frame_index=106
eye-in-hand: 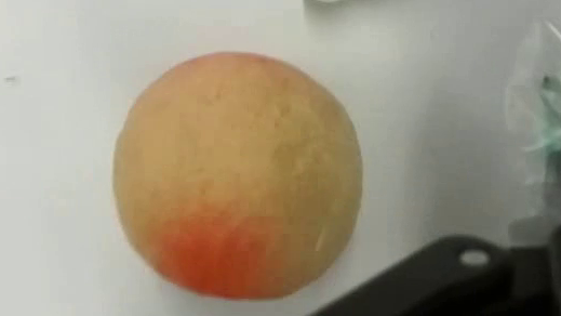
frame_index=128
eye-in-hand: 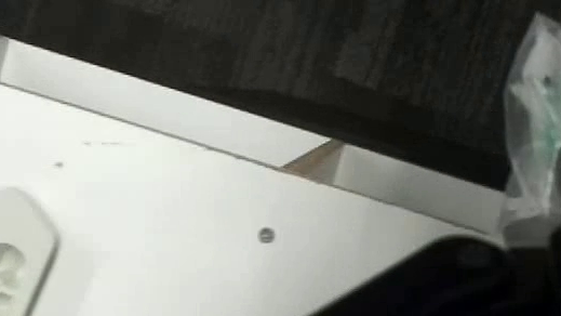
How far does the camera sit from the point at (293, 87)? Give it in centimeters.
120
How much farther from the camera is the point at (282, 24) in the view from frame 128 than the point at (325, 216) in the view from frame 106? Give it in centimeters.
97
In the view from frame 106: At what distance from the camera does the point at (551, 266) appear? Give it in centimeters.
11
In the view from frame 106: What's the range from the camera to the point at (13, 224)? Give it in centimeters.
30
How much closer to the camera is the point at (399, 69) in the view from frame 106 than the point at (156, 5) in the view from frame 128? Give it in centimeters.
96
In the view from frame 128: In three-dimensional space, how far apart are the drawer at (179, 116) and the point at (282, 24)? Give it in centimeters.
51
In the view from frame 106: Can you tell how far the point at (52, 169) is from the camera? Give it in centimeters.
29
